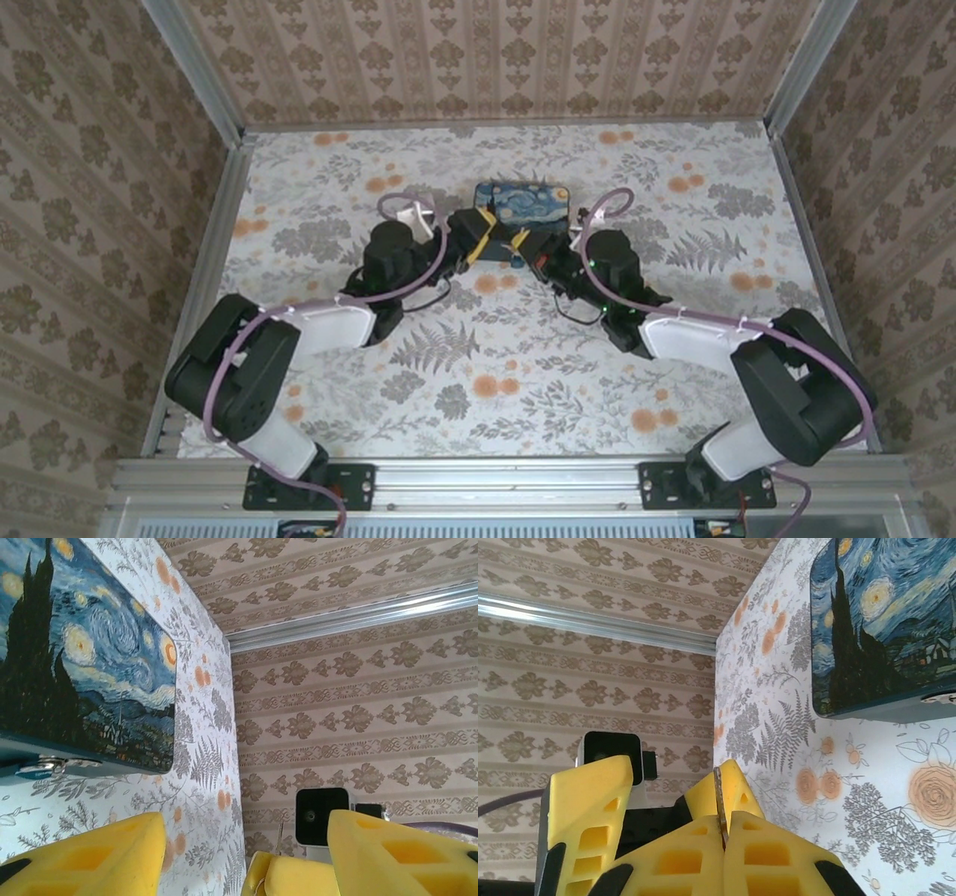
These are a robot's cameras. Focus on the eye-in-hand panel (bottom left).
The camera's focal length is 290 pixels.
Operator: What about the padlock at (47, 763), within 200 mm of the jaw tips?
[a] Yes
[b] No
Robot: [a] Yes
